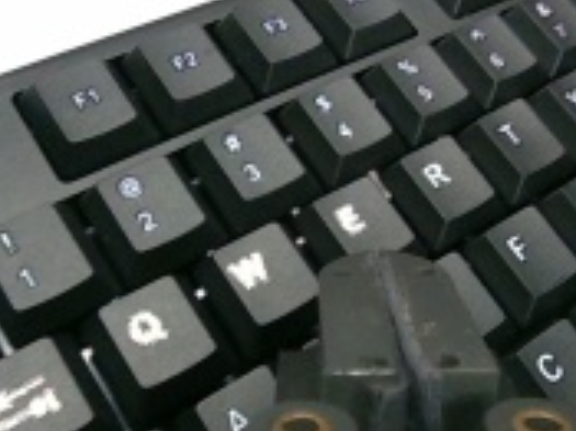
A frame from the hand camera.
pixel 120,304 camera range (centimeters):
10
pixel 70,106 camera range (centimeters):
12
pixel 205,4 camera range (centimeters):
14
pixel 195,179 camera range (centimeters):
12
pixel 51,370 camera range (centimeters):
10
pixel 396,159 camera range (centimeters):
13
